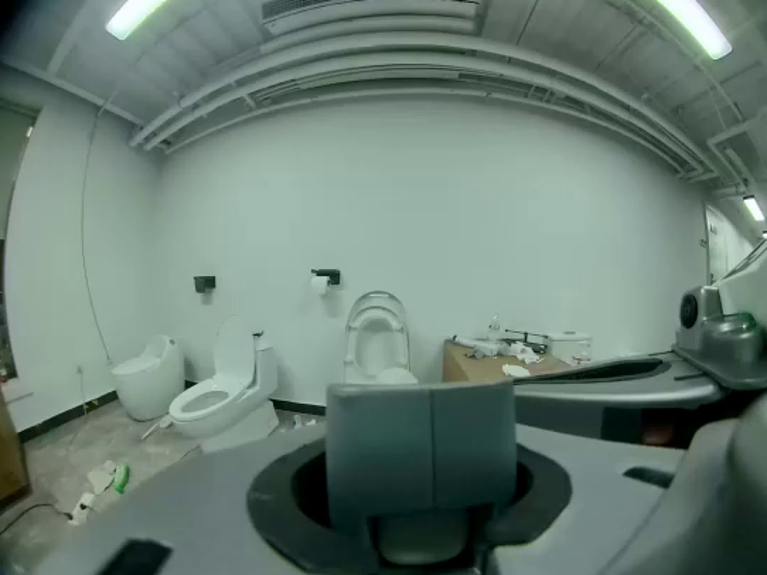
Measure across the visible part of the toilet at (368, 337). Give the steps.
Actual size ≈ 34.3 cm
Opposite edges: (345, 337), (408, 337)
Size in the image = 408 - 345 = 63 px
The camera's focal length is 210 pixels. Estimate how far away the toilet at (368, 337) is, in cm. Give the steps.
Depth = focal length × actual size / size in the image = 210 × 34.3 / 63 = 114.3 cm
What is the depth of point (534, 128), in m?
1.200
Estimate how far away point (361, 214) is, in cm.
136.2
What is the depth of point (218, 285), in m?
1.436
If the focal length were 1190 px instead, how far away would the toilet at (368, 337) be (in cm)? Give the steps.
Depth = focal length × actual size / size in the image = 1190 × 34.3 / 63 = 647.9 cm
